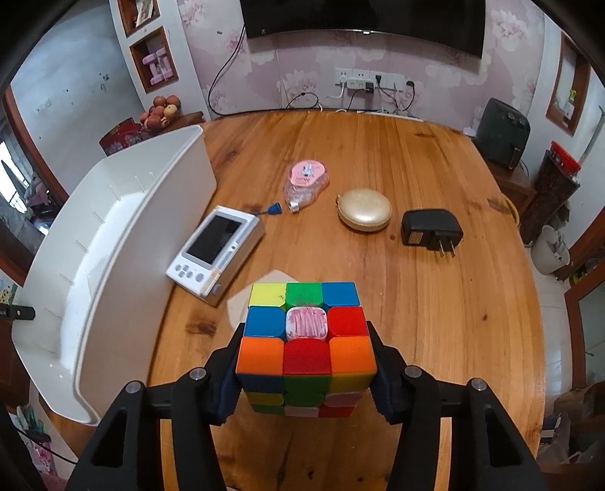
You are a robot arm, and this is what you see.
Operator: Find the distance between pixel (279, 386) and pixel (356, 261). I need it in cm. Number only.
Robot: 14.7
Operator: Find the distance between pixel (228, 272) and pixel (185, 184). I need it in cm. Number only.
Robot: 10.6
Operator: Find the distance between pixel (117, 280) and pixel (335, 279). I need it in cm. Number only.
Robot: 17.8
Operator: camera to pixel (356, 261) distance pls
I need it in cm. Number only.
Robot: 20.9
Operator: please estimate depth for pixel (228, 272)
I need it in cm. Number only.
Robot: 19.6
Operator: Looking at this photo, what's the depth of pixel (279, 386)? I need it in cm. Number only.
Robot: 8.4
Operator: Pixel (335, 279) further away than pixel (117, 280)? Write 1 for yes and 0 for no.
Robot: 1
